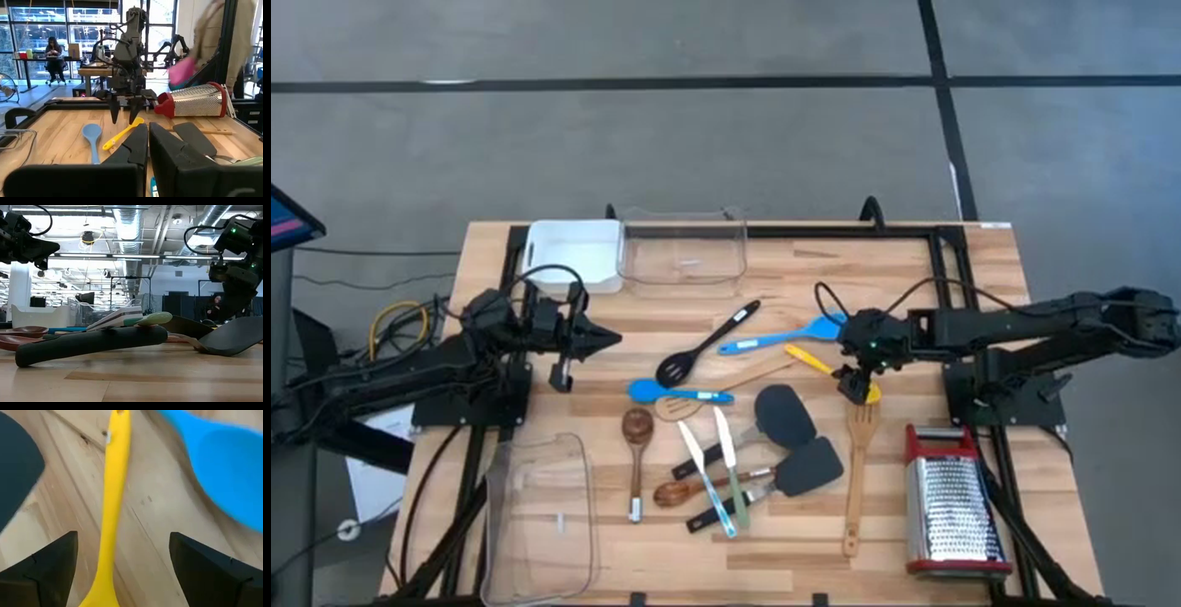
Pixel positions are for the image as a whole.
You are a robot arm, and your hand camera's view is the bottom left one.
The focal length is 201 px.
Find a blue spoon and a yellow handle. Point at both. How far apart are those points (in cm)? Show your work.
Blue spoon: pixel (240, 480), depth ≈ 12.9 cm
Yellow handle: pixel (114, 486), depth ≈ 13.9 cm
Gap across the image ≈ 8.1 cm
Depth gap = 13.9 - 12.9 = 1.0 cm
Total distance = √(gap across the image² + depth gap²) = √(8.1² + 1.0²) = 8.2 cm
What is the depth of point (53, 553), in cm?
7.6
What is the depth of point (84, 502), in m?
0.158
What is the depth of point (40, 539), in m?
0.157
